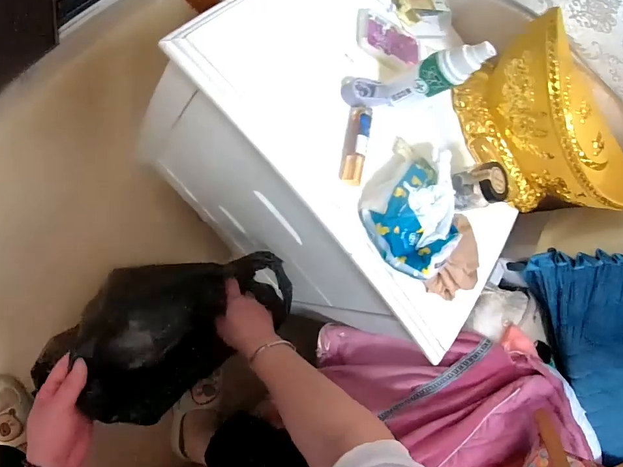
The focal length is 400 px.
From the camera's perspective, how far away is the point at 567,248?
59.6 centimetres

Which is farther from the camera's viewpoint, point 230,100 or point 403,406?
point 403,406

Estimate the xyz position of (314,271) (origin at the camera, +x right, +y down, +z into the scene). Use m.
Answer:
(0.005, 0.053, 0.573)

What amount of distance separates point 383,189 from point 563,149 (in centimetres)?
24.2

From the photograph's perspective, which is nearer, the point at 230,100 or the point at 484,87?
the point at 230,100

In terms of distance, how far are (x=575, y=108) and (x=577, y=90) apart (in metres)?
0.026

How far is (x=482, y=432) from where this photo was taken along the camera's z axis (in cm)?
48.6

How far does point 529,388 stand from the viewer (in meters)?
0.511

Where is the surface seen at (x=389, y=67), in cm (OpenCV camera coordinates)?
(9.5, -18.9, 43.1)

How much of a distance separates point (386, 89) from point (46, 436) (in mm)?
487

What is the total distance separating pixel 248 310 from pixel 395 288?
211 mm

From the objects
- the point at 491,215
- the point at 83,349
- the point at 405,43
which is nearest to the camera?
the point at 83,349

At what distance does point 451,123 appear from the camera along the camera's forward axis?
0.499 metres

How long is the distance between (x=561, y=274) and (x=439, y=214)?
0.287 metres

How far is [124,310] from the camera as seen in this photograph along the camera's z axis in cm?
49.7

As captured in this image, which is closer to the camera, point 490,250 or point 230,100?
point 230,100

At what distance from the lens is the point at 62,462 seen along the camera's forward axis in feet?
0.862

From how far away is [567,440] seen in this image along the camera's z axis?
0.609m

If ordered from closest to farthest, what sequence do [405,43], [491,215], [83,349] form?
[83,349]
[405,43]
[491,215]

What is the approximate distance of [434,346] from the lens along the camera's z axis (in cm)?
45.9

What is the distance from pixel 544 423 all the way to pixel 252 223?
0.556 meters

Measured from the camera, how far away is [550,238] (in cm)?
59.3

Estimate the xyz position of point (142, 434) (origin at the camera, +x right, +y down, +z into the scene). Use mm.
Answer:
(-342, 422, 713)
